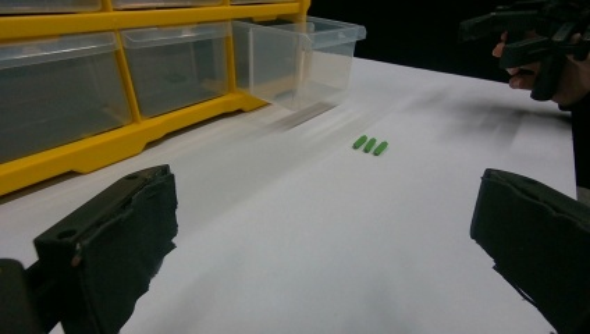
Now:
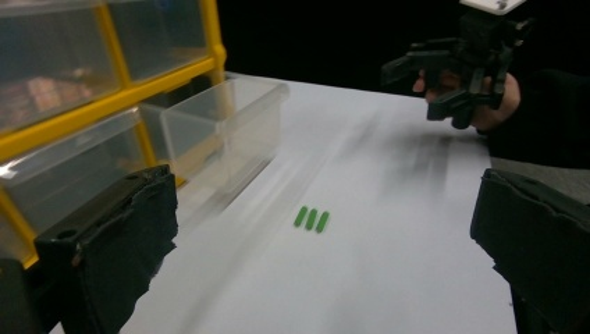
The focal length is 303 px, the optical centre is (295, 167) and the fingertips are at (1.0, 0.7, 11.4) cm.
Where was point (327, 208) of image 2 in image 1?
[386, 140]
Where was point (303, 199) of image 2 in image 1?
[364, 132]
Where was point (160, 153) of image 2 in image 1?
[242, 80]
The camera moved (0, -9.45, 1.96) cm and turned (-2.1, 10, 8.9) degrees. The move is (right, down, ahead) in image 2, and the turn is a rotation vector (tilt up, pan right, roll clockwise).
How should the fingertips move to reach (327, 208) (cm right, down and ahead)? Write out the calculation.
Same point in image 1: (386, 140)
Lens distortion: small
With the camera's turn undone = (386, 140) rotated by (2.1, -10, -8.9) degrees = (325, 121)
Parallax in y = 121 - 208 = -87 px
Pixels from centre = 121 - 167 = -46 px
Depth = (focal length * move down - pixels from centre * move ahead) / parallax = (303 * (-9.45) - (-46) * 1.96) / (-87) = (-2863.35 - (-90.16)) / (-87) = -2773.19 / (-87) = 31.9 cm
Right of the camera = (x - centre x) * depth / focal length = (327 - 295) * 31.9 / 303 = 3.4 cm
Down from the camera = (y - centre y) * depth / focal length = (208 - 167) * 31.9 / 303 = 4.3 cm
From the fingertips = (right, down, depth) - fingertips = (3.4, 4.3, 31.9) - (1.0, 0.7, 11.4) = (2.4, 3.6, 20.5) cm
Between the fingers? no
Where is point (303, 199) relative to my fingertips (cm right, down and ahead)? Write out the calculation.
Same point in image 1: (364, 132)
Lens distortion: small
With the camera's turn undone = (364, 132) rotated by (2.1, -10, -8.9) degrees = (303, 116)
Parallax in y = 116 - 199 = -83 px
Pixels from centre = 116 - 167 = -51 px
Depth = (focal length * move down - pixels from centre * move ahead) / parallax = (303 * (-9.45) - (-51) * 1.96) / (-83) = (-2863.35 - (-99.96)) / (-83) = -2763.39 / (-83) = 33.3 cm
Right of the camera = (x - centre x) * depth / focal length = (303 - 295) * 33.3 / 303 = 0.9 cm
Down from the camera = (y - centre y) * depth / focal length = (199 - 167) * 33.3 / 303 = 3.5 cm
From the fingertips = (right, down, depth) - fingertips = (0.9, 3.5, 33.3) - (1.0, 0.7, 11.4) = (-0.1, 2.8, 21.9) cm
Between the fingers? no
